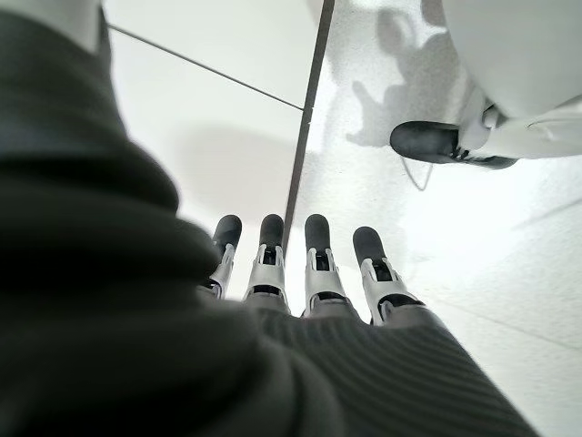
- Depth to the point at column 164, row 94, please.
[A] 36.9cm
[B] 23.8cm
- B
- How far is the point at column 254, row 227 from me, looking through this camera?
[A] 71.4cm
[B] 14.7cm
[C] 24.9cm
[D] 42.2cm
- D
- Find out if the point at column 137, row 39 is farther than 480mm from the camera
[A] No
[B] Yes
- A
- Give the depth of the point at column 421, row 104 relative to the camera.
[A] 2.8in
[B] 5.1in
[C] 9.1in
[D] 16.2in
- D
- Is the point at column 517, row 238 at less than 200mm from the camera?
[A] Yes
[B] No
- B
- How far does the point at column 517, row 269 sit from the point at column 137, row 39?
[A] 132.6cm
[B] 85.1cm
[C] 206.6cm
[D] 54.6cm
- D
